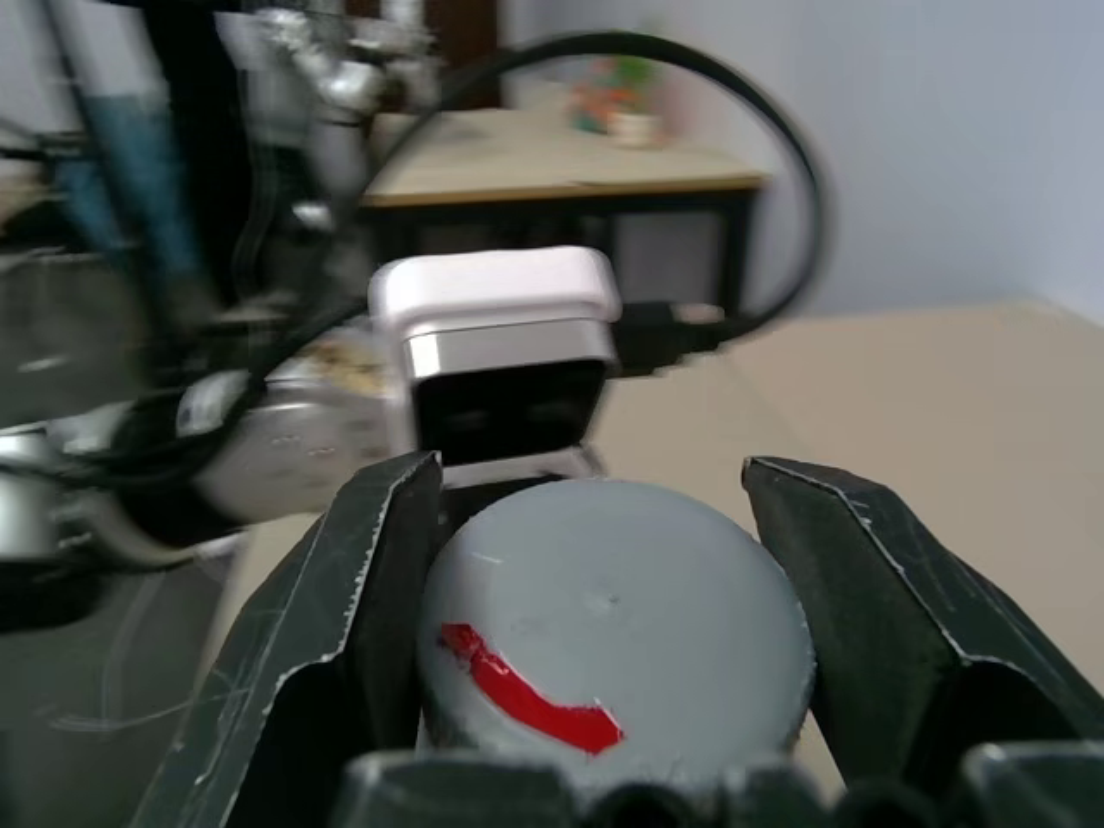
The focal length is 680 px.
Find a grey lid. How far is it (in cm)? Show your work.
Pixel: (623, 599)
Endpoints: (420, 634), (808, 634)
Size in pixels = 808 − 420 = 388 px
Real size ≈ 4.4 cm
Depth = focal length × real size ÷ size in pixels = 680 × 4.4 ÷ 388 = 7.7 cm
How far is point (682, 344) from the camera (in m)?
0.173
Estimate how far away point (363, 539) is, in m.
0.070
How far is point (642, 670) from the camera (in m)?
0.072
